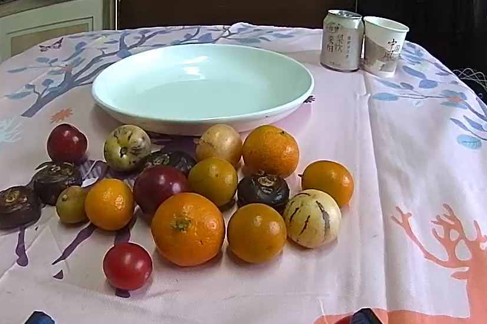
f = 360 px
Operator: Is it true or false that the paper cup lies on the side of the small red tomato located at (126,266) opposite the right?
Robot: false
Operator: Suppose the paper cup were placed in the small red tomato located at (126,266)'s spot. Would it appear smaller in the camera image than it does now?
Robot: no
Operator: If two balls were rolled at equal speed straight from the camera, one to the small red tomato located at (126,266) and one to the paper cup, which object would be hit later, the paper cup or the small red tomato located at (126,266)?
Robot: the paper cup
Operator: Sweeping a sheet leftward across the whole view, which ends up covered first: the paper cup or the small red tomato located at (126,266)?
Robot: the paper cup
